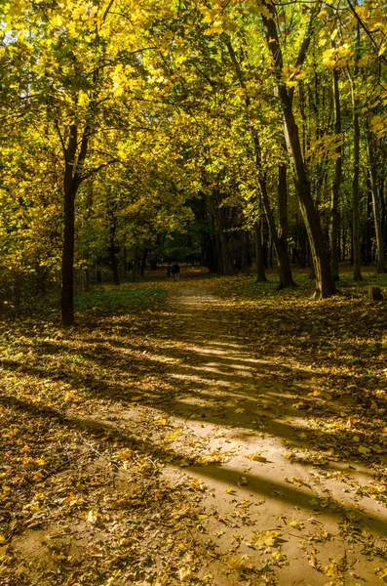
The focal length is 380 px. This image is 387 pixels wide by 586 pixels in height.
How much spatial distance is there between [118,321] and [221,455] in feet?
28.1

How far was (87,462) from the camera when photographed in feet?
15.9

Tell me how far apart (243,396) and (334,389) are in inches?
60.6

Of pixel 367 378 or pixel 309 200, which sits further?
pixel 309 200

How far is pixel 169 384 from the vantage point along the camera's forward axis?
23.9 ft

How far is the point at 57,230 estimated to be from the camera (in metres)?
15.4

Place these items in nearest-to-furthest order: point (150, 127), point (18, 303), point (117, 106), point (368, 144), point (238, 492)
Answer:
point (238, 492) < point (117, 106) < point (150, 127) < point (18, 303) < point (368, 144)

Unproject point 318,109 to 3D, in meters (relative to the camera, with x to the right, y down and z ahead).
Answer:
(6.29, -9.21, 19.02)

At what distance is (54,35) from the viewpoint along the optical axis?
6.79 metres

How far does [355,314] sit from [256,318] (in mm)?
2849

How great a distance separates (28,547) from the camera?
3.50 meters

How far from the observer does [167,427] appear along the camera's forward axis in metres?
5.64

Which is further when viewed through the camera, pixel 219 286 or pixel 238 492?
pixel 219 286

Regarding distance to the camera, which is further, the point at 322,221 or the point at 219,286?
the point at 322,221

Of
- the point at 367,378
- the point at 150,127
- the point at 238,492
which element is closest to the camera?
the point at 238,492

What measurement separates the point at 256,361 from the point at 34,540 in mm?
5303

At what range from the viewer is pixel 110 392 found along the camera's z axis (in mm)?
7105

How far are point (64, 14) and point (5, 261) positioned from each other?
30.9ft

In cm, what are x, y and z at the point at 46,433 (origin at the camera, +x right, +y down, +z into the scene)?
(-221, 210, 567)

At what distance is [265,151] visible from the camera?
1579 cm

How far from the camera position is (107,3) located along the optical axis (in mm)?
9039

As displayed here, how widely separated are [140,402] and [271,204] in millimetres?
19004

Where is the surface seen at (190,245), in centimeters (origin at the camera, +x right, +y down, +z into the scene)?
(-30, -483, 3853)
